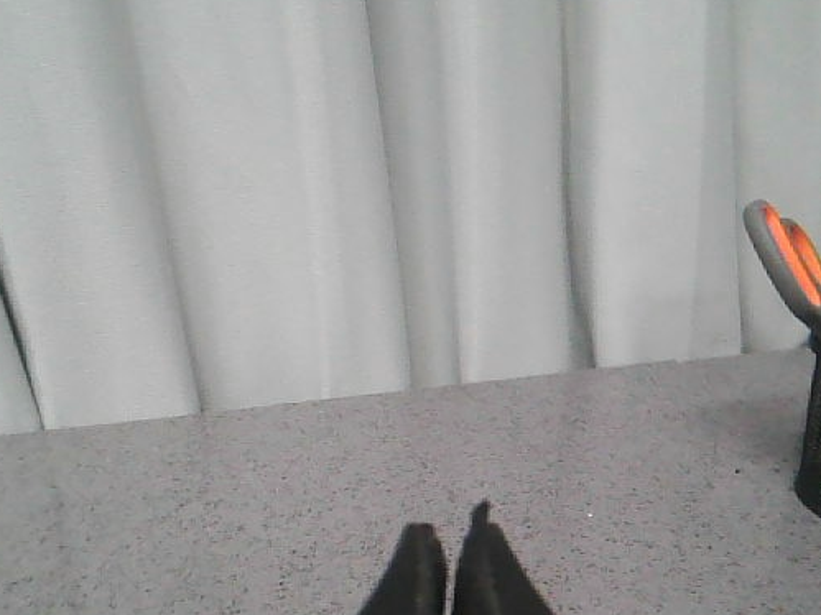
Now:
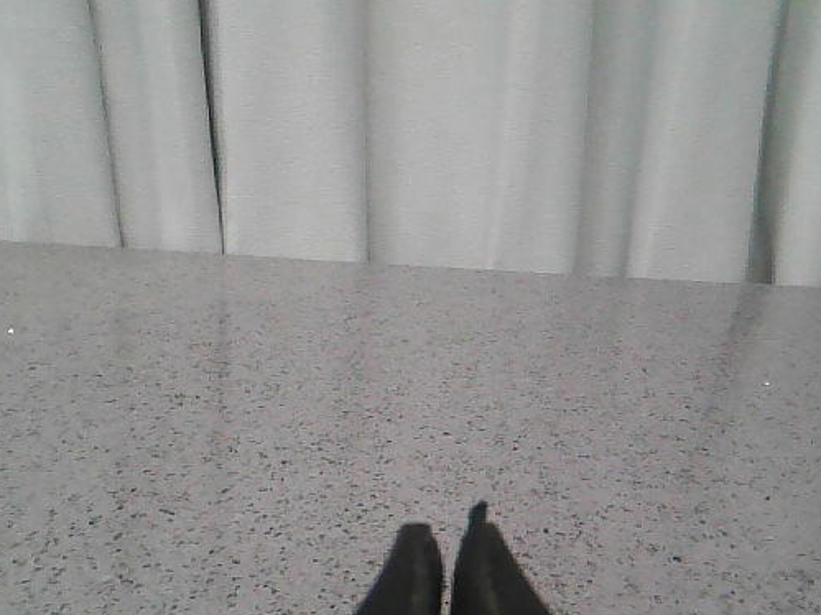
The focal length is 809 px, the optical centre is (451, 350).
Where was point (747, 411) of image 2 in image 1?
[574, 551]
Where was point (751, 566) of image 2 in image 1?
out of view
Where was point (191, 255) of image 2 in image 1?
[7, 439]
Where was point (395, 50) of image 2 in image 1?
[195, 196]
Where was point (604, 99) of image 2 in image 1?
[412, 218]
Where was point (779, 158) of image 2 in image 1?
[583, 249]
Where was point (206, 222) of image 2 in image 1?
[17, 398]
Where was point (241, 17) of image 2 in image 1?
[19, 195]
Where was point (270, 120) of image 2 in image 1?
[70, 290]
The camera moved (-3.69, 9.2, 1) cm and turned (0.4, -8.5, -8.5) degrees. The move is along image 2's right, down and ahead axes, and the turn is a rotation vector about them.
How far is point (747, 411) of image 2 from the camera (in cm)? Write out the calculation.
In image 1: (574, 551)
Lens distortion: small
With the camera's turn undone = (574, 551) rotated by (-0.4, 8.5, 8.5) degrees = (667, 589)
Shift in y = 589 - 411 = 178 px
Pixels from centre = 589 - 350 = 239 px
Depth = (focal length × move down - pixels from centre × move ahead) / shift = (809 × 9.2 - 239 × 1) / 178 = (7442.8 - 239) / 178 = 7203.8 / 178 = 40.5 cm
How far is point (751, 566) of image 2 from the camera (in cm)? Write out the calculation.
In image 1: out of view, so can't triangulate
Estimated depth ≈ 28.4 cm
